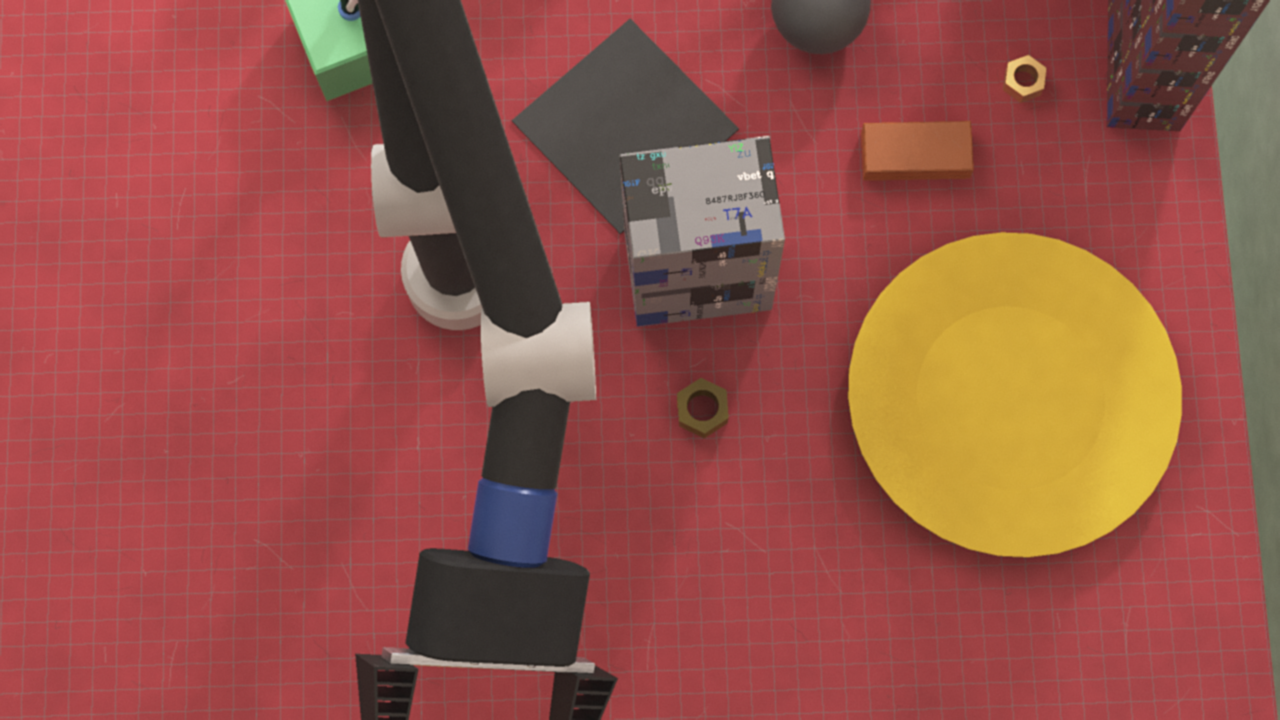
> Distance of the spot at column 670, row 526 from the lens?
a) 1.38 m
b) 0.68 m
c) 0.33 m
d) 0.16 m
a)
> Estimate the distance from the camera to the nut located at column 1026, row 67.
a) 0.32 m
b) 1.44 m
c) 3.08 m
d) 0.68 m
b)
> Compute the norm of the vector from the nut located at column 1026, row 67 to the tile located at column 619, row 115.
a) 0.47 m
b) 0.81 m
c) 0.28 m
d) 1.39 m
c)
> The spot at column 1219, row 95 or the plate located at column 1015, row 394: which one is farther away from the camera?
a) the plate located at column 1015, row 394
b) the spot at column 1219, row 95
b)
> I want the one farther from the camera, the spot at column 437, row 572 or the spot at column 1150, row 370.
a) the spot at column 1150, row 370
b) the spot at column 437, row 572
a)
